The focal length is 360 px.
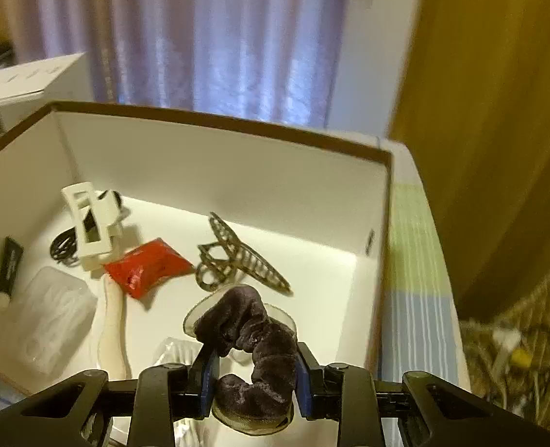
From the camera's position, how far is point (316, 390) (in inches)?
3.63

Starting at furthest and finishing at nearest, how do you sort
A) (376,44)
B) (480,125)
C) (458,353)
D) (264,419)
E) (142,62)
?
(142,62)
(376,44)
(480,125)
(458,353)
(264,419)

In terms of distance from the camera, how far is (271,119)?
143.2cm

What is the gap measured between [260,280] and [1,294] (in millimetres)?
242

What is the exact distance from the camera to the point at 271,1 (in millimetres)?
1105

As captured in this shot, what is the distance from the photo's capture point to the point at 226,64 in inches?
50.89

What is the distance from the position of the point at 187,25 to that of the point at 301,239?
3.924ft

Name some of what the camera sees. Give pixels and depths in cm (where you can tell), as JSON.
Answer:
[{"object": "clear plastic tray", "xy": [49, 321]}, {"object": "box", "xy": [207, 160], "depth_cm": 31.8}, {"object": "dark tube", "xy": [9, 270], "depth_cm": 27.8}, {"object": "red packet", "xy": [147, 264], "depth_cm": 28.6}, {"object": "coiled black cord", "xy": [61, 246]}]

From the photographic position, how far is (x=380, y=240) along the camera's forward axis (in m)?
0.216

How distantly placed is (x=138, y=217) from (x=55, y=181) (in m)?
0.114

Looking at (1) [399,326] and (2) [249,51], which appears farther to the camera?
(2) [249,51]

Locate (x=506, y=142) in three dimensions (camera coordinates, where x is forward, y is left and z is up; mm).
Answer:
(498, -377, 141)

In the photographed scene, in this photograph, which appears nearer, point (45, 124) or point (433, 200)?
point (45, 124)

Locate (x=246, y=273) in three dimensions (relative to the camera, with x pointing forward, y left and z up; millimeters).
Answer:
(312, 25, -43)

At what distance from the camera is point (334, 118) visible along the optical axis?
1206mm

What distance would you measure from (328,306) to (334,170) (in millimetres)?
113

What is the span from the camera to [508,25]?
14.80 inches

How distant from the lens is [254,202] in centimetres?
33.6
